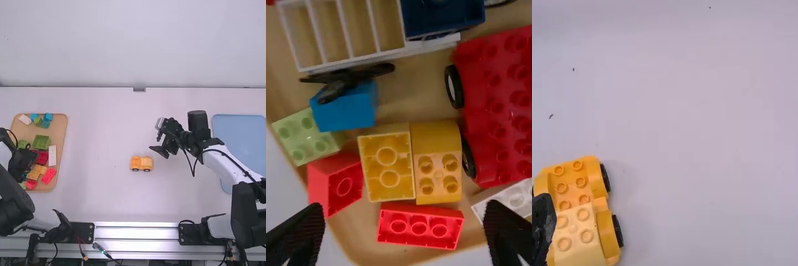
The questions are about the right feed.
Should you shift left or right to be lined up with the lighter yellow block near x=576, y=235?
Should be left.
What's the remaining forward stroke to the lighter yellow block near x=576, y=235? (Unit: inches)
Looks like 2.3 inches.
